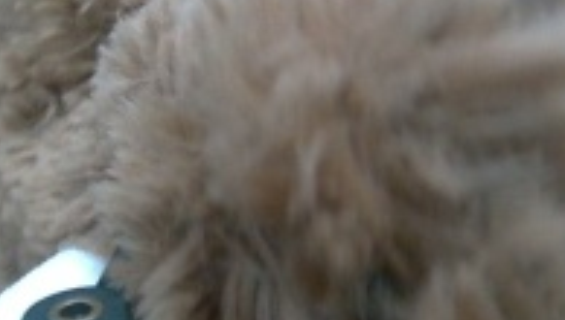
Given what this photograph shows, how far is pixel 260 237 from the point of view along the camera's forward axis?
6.9 cm

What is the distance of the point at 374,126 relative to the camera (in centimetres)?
6.7

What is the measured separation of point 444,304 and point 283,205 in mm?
19

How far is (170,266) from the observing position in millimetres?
73

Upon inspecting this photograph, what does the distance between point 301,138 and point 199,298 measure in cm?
2.1

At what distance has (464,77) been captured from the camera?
0.066 metres

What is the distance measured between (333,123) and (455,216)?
0.63 inches

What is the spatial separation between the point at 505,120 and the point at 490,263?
1.5 centimetres

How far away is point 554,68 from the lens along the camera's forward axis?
6.5 centimetres

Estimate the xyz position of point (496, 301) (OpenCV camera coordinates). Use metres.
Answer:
(0.020, 0.013, 0.059)

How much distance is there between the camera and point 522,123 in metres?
0.064

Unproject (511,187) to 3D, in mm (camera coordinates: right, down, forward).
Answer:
(23, 3, 63)

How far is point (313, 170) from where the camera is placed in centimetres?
6.7

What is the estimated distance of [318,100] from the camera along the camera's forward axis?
0.069 meters

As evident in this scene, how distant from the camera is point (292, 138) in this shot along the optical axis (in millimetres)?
69

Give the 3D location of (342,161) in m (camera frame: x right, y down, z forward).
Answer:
(0.006, 0.000, 0.067)
